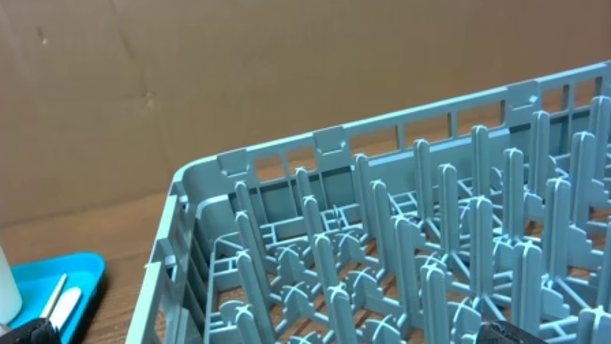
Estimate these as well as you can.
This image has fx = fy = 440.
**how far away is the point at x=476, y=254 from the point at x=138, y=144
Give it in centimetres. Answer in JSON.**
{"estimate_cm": 46.2}

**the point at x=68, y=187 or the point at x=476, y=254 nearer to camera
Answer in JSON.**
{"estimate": "point at x=476, y=254"}

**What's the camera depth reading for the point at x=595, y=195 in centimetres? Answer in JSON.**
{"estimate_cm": 38.8}

